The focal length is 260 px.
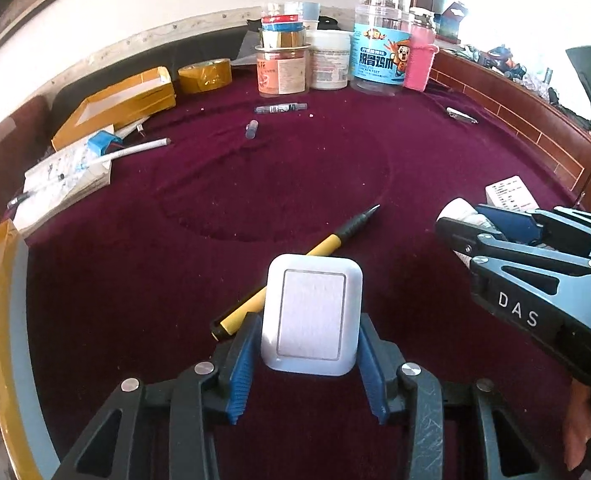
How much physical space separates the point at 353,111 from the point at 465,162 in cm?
16.0

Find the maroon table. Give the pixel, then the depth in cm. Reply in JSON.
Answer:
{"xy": [310, 172], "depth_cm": 21.2}

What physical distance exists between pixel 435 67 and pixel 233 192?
1.267 metres

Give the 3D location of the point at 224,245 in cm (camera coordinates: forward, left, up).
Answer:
(16.2, 4.6, -0.3)

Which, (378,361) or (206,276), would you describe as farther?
(206,276)

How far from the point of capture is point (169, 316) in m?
0.129

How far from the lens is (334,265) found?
3.96 inches

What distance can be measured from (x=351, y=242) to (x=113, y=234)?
7.25 inches

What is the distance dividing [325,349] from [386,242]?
0.097 meters

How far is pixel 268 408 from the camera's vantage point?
9.8 cm

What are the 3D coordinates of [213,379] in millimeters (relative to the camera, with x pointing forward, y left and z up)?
(70, 26, -43)

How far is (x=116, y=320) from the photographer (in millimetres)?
125

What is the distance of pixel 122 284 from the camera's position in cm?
14.2

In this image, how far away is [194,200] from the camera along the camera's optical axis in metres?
0.192

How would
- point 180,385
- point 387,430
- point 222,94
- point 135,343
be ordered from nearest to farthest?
1. point 180,385
2. point 387,430
3. point 135,343
4. point 222,94

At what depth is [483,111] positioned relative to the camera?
0.351 metres

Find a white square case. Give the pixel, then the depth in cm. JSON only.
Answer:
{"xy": [310, 314], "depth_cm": 9.5}

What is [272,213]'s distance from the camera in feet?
0.592
